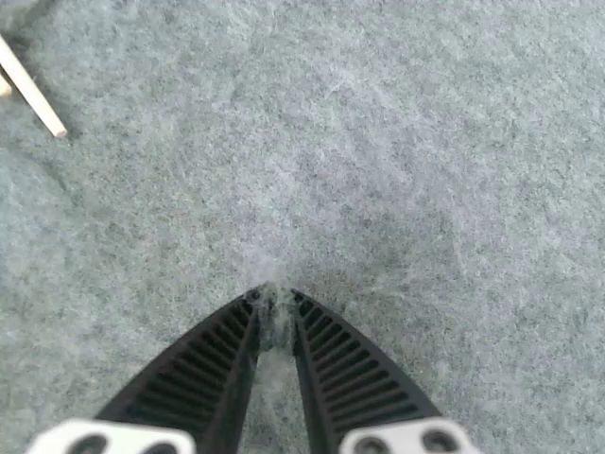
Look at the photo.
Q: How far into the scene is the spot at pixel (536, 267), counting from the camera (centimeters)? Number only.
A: 21.0
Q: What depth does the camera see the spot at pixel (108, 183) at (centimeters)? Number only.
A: 15.4
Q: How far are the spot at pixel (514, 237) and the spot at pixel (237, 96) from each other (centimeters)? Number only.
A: 14.8
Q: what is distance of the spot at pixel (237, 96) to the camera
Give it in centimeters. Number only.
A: 18.1
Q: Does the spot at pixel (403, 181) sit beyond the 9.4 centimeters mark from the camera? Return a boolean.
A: true
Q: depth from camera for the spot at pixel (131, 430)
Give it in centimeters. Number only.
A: 7.0
